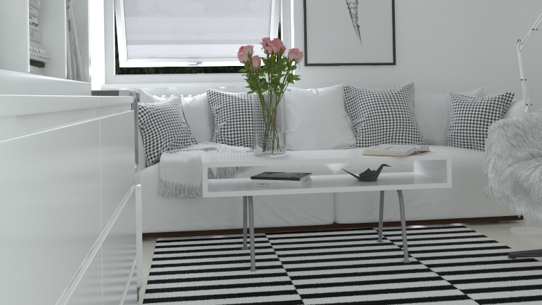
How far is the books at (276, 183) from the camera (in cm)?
309.4
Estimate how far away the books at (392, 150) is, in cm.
312.3
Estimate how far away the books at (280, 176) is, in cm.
310.2
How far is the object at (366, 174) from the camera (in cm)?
314.4
